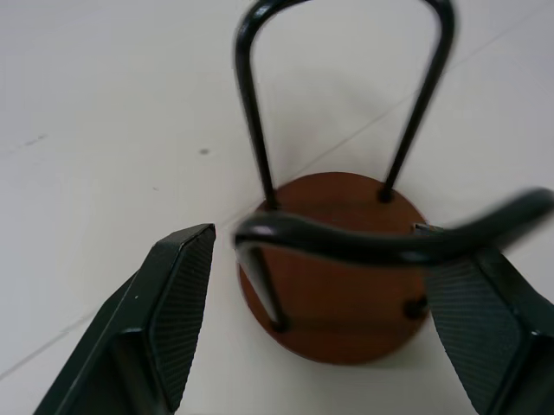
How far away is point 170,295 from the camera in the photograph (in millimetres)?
67

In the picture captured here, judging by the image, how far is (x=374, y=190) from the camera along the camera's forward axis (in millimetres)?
198

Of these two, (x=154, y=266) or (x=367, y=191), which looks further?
(x=367, y=191)

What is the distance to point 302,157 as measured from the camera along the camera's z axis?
23.1 centimetres

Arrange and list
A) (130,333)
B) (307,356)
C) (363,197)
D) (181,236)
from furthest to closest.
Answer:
(363,197) → (307,356) → (181,236) → (130,333)

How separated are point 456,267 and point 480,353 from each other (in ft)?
0.06

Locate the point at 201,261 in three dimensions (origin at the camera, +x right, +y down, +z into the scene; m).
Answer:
(-0.019, 0.013, 0.087)

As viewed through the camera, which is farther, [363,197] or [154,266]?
[363,197]

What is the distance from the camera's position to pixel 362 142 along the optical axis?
0.23 meters

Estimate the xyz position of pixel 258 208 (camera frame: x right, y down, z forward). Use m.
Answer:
(-0.012, 0.000, 0.211)

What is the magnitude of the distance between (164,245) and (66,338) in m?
0.16

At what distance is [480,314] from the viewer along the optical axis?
0.07 meters

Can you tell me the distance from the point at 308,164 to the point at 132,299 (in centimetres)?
17.8

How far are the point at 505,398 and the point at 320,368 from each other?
0.09 m

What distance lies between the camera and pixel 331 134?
9.36 inches

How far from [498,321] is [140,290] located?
0.07 meters

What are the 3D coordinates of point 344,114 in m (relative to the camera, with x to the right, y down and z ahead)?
(0.048, -0.067, 0.243)

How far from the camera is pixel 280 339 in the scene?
149 millimetres

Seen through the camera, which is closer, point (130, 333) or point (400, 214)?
point (130, 333)

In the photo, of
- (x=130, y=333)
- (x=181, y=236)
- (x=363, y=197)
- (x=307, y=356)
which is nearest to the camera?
(x=130, y=333)

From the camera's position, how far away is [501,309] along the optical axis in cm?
6.4

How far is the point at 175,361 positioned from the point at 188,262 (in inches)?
0.81

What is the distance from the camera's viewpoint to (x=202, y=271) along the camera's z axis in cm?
8.8
